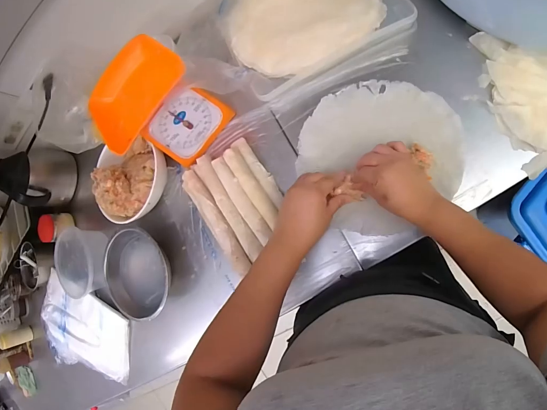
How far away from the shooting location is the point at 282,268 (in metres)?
0.396

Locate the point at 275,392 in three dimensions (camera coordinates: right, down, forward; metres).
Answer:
(-0.003, 0.136, 0.213)

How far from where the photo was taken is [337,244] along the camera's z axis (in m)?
0.499

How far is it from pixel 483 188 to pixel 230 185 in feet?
1.287

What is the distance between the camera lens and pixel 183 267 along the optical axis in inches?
23.44

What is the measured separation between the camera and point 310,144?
0.511 metres

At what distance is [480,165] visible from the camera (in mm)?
422

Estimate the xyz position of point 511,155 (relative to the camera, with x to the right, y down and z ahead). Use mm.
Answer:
(358, -87, 405)

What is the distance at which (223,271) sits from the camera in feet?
1.846

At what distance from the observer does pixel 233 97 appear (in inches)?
21.32

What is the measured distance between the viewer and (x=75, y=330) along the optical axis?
66.4cm

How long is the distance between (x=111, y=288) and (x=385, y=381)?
580mm

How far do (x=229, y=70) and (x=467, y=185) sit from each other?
0.407 meters

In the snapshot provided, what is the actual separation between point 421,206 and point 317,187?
0.138 meters

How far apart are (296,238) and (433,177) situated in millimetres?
221

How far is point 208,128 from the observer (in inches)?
21.75

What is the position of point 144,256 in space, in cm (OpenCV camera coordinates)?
(-25.0, 9.2, 59.1)
